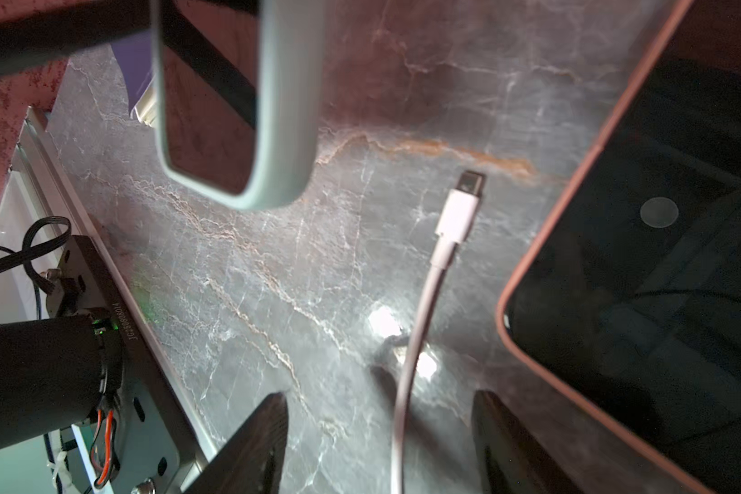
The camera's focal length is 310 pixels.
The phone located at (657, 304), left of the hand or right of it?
Right
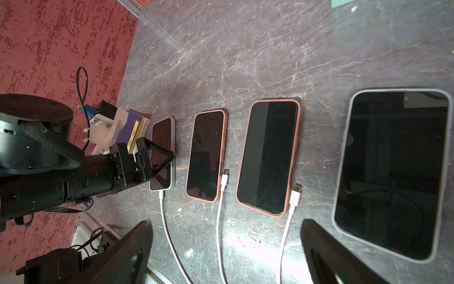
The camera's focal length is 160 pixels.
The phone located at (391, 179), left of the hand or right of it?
Right
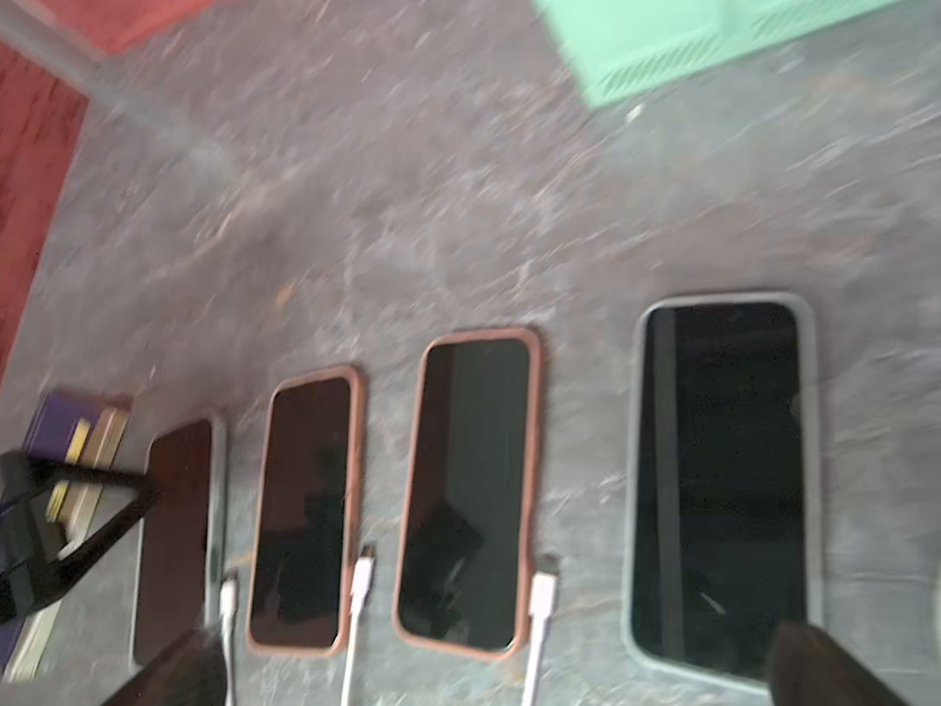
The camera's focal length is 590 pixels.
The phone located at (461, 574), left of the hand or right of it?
Left
